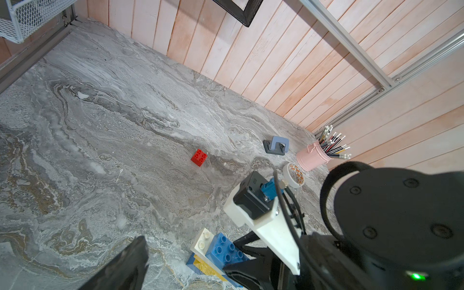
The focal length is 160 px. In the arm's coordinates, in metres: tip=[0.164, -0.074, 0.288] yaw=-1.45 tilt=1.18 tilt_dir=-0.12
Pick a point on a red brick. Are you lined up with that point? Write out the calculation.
Red brick: at (199, 157)
Going straight down, the gripper lands at: (149, 266)
Gap right in the image ~ 0.060 m
Gap up in the image ~ 0.225 m
Image right, in the arm's axes = (cos(yaw), sin(yaw)) = (cos(-1.45), sin(-1.45)) = (0.121, -0.993)
Image up, in the arm's axes = (-sin(yaw), cos(yaw)) = (0.993, 0.121)
Move = gap right * image right + gap up * image up = 0.060 * (0.121, -0.993) + 0.225 * (0.993, 0.121) = (0.231, -0.032) m
New position = tip + move = (0.164, -0.074) + (0.231, -0.032) = (0.395, -0.106) m
Distance to move = sqrt(0.231**2 + (-0.032)**2) = 0.233 m
Lined up (within 0.02 m)? 0.233 >= 0.02, so no
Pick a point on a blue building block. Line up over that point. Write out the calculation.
Blue building block: at (218, 251)
Going straight down, the gripper lands at: (149, 266)
Gap right in the image ~ 0.063 m
Gap up in the image ~ 0.012 m
Image right, in the arm's axes = (cos(yaw), sin(yaw)) = (cos(-1.45), sin(-1.45)) = (0.121, -0.993)
Image up, in the arm's axes = (-sin(yaw), cos(yaw)) = (0.993, 0.121)
Move = gap right * image right + gap up * image up = 0.063 * (0.121, -0.993) + 0.012 * (0.993, 0.121) = (0.020, -0.061) m
New position = tip + move = (0.164, -0.074) + (0.020, -0.061) = (0.184, -0.135) m
Distance to move = sqrt(0.020**2 + (-0.061)**2) = 0.064 m
Lined up already (within 0.02 m)? 0.064 >= 0.02, so no
